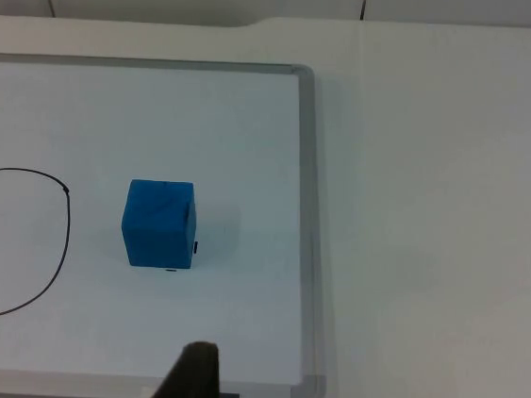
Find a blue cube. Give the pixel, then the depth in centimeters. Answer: column 161, row 223, 42.7 cm
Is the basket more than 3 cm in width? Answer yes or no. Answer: I can't find the basket in this picture.
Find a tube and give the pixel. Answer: I can't spot any tube.
